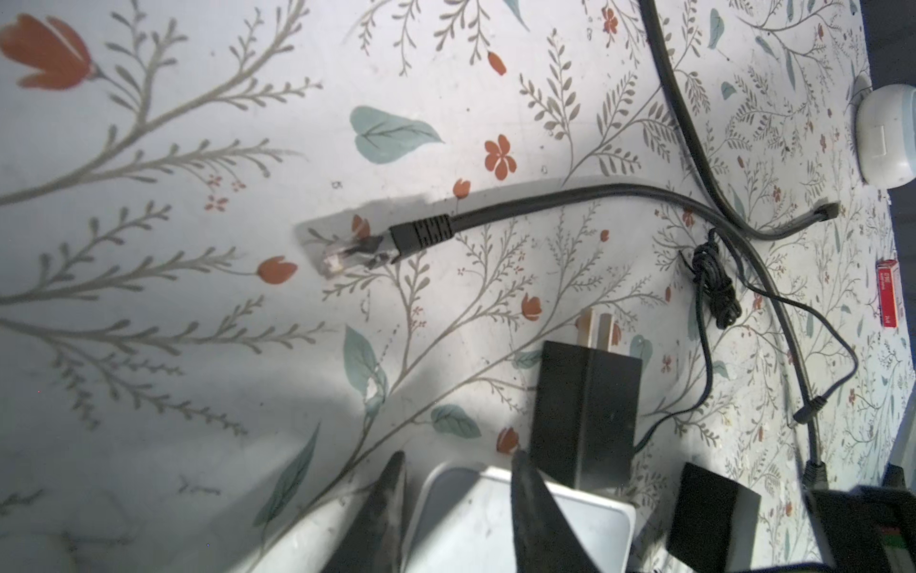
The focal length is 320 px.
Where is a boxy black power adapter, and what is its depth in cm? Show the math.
Position in the image: (583, 428)
Endpoints: (536, 394), (637, 404)
Size in the image = √((637 - 536)² + (404 - 394)²) = 101 px
True size ≈ 4.0 cm
Depth = focal length × true size / size in the image = 320 × 4.0 / 101 = 12.7 cm
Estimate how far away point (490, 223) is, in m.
0.123
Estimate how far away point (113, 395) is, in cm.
7.8
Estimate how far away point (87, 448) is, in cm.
7.6
